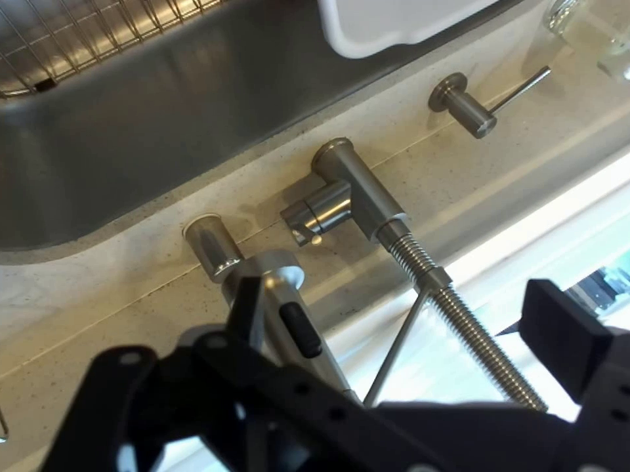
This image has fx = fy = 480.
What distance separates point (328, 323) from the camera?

about 0.54 metres

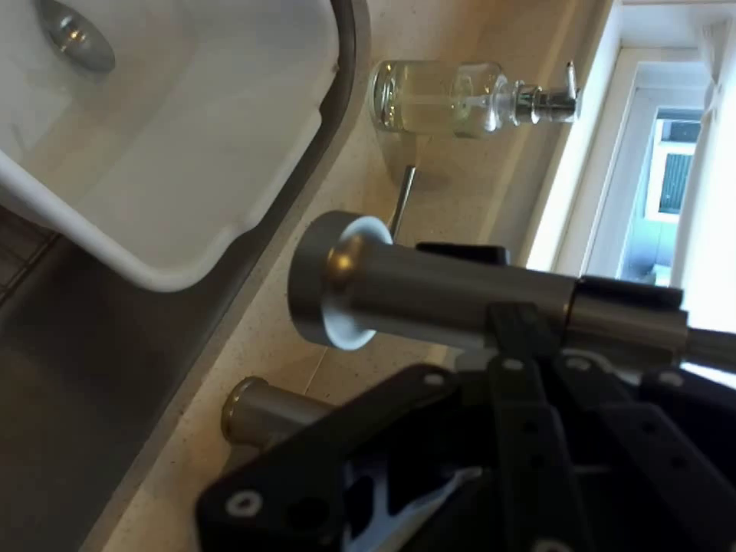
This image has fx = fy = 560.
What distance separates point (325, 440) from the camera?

about 0.10 metres

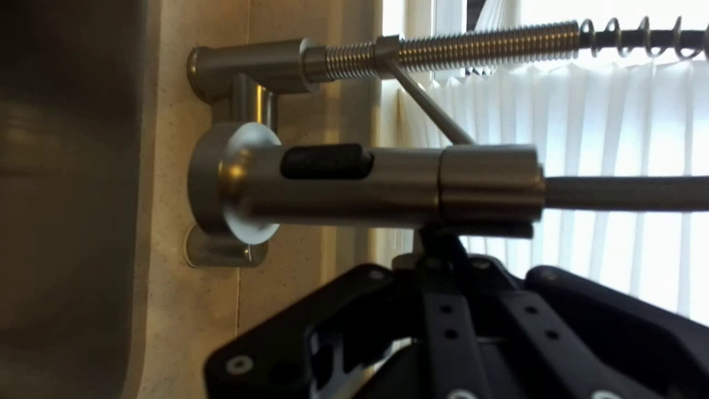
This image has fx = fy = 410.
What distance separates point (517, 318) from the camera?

about 0.09 metres

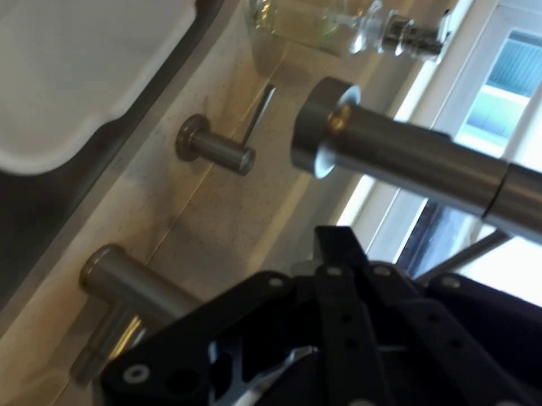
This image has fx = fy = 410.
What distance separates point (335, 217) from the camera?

about 0.45 metres

